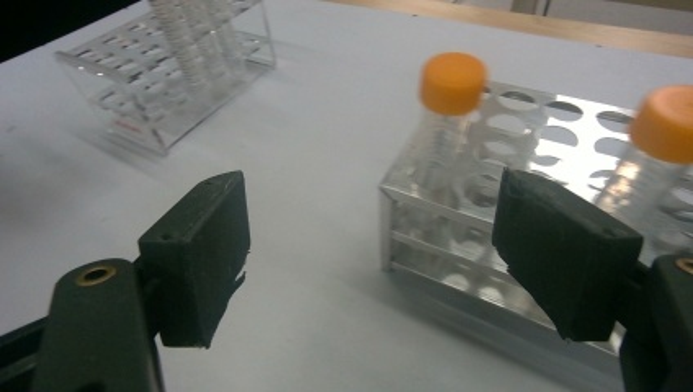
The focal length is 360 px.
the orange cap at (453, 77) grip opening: 0.8 inches.
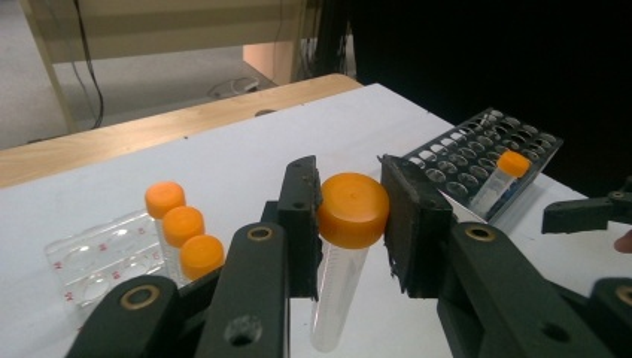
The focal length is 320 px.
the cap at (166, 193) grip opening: 0.8 inches.
